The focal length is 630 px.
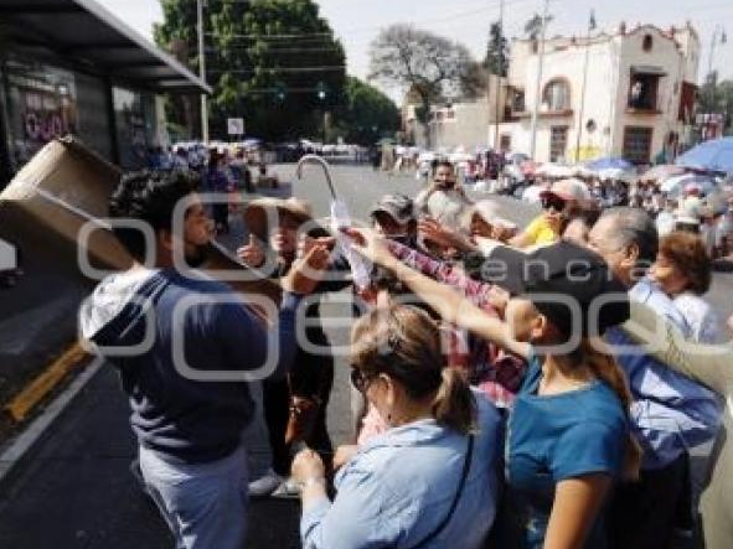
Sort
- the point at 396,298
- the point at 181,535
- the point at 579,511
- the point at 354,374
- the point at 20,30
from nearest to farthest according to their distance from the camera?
the point at 579,511, the point at 354,374, the point at 181,535, the point at 396,298, the point at 20,30

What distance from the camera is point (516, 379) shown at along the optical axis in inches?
109

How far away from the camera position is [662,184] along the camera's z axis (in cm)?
2029

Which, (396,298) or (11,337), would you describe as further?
(11,337)

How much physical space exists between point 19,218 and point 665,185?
20.4 metres

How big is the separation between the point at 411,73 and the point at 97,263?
243ft

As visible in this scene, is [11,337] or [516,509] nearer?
[516,509]

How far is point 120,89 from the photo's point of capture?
72.9ft

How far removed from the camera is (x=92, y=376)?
19.3 feet

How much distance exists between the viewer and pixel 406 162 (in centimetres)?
4855

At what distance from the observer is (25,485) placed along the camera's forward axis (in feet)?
13.1

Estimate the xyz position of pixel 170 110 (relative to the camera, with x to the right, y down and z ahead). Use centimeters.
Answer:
(-1508, -1272, 5081)

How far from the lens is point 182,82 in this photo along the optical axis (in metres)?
22.9

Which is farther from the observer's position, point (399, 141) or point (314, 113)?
point (399, 141)

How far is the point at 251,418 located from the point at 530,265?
52.1 inches

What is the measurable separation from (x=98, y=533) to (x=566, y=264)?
3041 millimetres

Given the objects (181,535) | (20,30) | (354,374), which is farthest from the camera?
(20,30)

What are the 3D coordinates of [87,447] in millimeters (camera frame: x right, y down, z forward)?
(-1900, 1194, 4499)

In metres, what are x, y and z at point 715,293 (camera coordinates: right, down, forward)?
(5.64, 0.30, 9.67)

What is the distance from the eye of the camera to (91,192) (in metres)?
2.72

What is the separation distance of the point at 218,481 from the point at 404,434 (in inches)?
42.1

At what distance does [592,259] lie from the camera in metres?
1.67

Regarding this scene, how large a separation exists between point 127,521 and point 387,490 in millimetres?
2622
